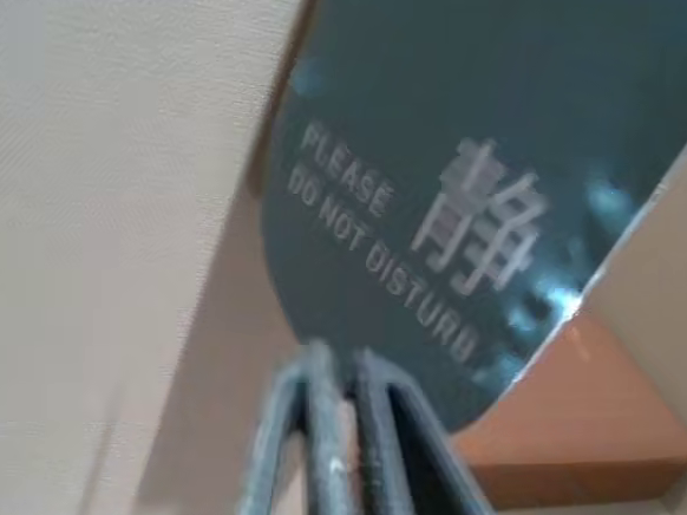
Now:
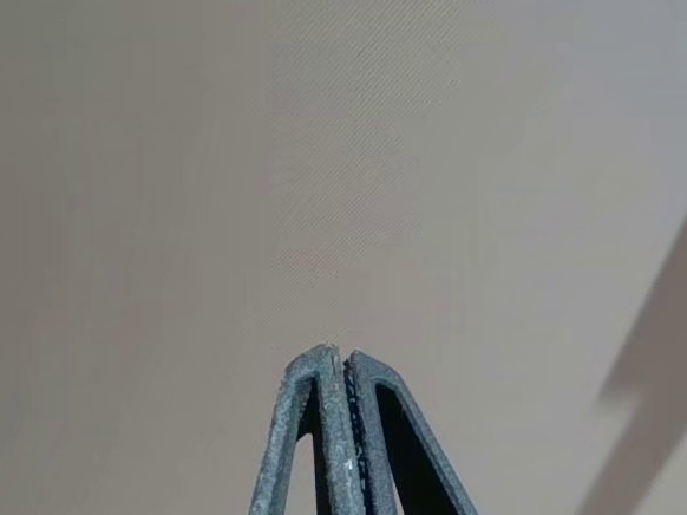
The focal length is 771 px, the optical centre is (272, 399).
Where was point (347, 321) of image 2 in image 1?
out of view
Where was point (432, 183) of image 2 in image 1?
out of view
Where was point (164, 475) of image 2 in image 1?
out of view
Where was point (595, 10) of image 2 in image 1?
[1, 172]
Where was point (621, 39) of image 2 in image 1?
[44, 202]
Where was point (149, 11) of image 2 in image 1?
out of view
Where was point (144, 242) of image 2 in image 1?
out of view
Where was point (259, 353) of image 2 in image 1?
out of view
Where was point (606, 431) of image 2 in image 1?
out of view
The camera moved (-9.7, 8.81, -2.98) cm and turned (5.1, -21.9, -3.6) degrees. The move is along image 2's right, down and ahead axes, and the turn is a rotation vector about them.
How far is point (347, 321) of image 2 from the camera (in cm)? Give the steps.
Same point in image 1: out of view, so can't triangulate
Depth ≈ 34.7 cm
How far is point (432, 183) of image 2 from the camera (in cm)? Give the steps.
Same point in image 1: out of view, so can't triangulate
Depth ≈ 30.4 cm
